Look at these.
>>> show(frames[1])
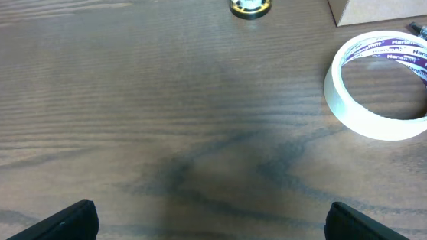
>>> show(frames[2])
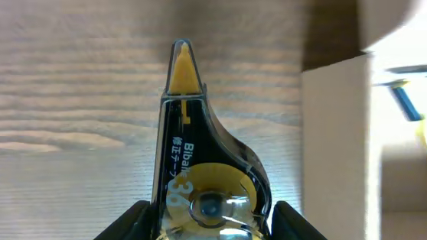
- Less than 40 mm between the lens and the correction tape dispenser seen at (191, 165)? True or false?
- false
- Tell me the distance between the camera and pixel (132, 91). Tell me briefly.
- 219 mm from the camera.
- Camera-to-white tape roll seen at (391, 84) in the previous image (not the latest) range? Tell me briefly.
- Roughly 216 mm.
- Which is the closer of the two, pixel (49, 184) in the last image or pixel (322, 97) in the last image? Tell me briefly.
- Going with pixel (322, 97) in the last image.
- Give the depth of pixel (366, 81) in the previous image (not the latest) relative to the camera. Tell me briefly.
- Roughly 220 mm.
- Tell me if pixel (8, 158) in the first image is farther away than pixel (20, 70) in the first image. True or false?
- false
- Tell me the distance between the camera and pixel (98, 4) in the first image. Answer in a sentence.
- It's about 307 mm away.
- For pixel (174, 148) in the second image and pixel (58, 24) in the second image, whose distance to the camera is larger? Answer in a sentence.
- Pixel (58, 24) in the second image is the farther one.
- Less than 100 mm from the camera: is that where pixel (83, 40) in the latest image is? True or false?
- false
